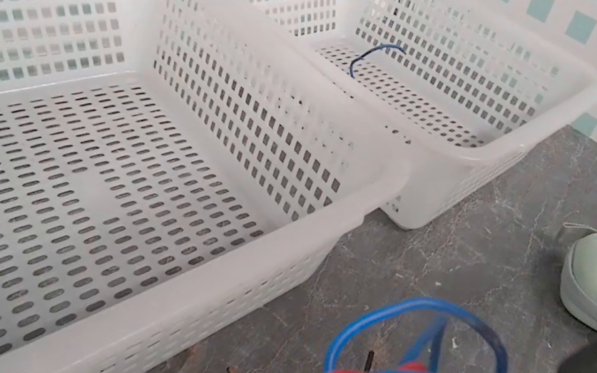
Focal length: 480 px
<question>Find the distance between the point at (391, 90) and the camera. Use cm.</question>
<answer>53.8 cm</answer>
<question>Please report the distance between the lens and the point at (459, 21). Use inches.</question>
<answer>20.0 in</answer>
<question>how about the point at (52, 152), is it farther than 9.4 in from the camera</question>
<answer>yes</answer>
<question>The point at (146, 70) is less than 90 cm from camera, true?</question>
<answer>yes</answer>
